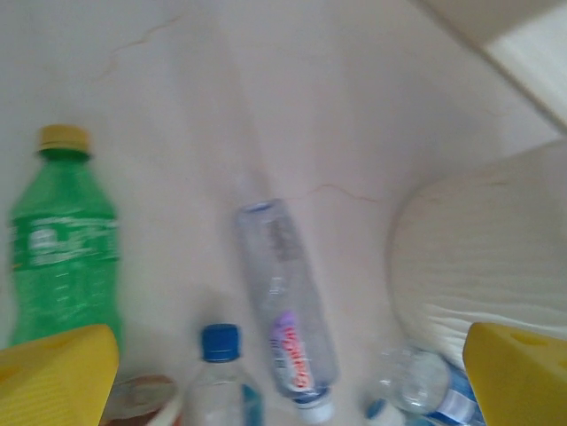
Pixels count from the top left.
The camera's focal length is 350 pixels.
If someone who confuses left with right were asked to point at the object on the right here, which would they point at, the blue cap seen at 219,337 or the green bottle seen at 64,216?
the green bottle
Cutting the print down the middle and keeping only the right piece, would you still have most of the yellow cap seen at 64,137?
no
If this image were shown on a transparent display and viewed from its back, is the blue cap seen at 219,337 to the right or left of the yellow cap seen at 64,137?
left
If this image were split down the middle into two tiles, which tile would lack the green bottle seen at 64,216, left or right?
right
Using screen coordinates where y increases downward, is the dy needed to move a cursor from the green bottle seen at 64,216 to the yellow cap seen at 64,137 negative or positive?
negative
